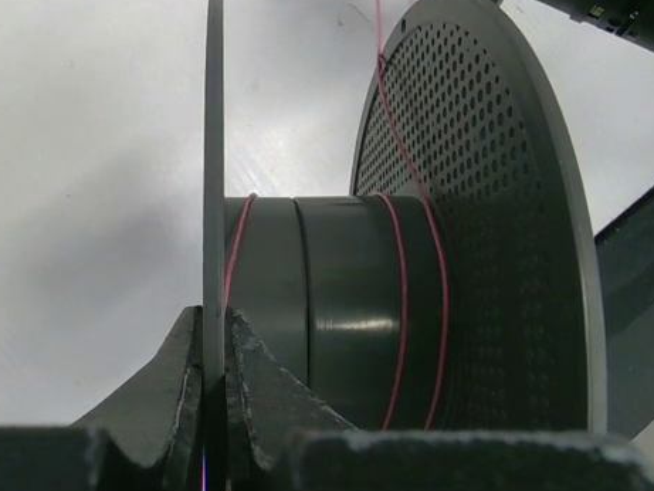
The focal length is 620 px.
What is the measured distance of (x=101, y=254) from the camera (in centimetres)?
37.1

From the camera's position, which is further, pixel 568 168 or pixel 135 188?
pixel 135 188

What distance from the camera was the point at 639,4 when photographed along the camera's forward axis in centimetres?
28.5

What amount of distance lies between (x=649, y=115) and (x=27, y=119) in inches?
17.98

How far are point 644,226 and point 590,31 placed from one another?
0.503 ft

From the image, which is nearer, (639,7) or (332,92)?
(639,7)

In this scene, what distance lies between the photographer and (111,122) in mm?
377

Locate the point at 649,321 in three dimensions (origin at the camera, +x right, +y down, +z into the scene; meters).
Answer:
(0.239, 0.057, 0.504)

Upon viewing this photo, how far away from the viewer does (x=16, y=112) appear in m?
0.36

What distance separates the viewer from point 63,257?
1.190 ft

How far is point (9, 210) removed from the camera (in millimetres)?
353

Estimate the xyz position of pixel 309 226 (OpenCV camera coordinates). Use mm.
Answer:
(-5, -5, 173)

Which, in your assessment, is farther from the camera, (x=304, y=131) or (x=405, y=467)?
(x=304, y=131)

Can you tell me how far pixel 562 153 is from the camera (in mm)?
126

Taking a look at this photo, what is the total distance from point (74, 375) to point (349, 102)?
256mm

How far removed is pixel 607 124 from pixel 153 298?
0.36 m

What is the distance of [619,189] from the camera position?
50.1cm
